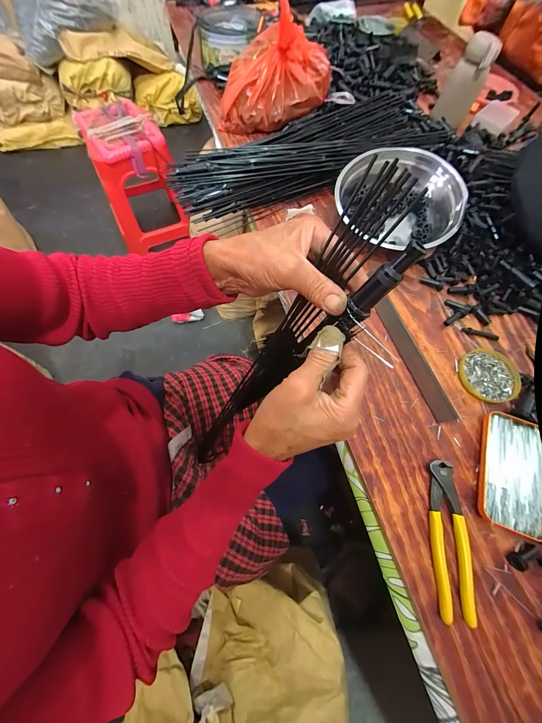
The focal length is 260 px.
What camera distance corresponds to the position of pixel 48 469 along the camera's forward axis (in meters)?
0.20

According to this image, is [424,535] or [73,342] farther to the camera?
[73,342]

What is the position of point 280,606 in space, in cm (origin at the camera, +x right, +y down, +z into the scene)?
(1.8, 46.7, 49.5)

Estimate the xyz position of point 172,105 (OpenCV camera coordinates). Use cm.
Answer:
(-68.2, -177.8, 180.5)

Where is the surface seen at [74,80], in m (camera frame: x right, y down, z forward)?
(-1.160, -1.661, 1.534)

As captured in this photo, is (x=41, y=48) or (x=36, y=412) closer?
(x=36, y=412)

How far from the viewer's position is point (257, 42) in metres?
0.61

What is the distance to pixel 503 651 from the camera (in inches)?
11.10

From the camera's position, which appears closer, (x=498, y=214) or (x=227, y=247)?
(x=227, y=247)

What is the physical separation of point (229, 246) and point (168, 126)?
2.54 meters

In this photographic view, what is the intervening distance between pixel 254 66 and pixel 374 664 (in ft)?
4.93

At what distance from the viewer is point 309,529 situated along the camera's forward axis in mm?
964

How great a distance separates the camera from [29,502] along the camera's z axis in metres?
0.18

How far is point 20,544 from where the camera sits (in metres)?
0.17

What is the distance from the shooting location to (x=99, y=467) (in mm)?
260

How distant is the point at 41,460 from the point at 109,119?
1489 millimetres

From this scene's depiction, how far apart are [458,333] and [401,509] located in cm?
29.9

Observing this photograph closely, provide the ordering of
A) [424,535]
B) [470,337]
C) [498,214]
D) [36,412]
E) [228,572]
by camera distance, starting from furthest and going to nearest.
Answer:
[498,214] > [470,337] > [228,572] > [424,535] > [36,412]

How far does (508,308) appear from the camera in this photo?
450mm

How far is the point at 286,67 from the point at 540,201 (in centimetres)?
58.9

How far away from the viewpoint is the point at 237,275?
0.775 ft

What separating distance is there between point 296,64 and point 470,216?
19.91 inches

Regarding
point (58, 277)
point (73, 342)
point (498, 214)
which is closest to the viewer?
point (58, 277)
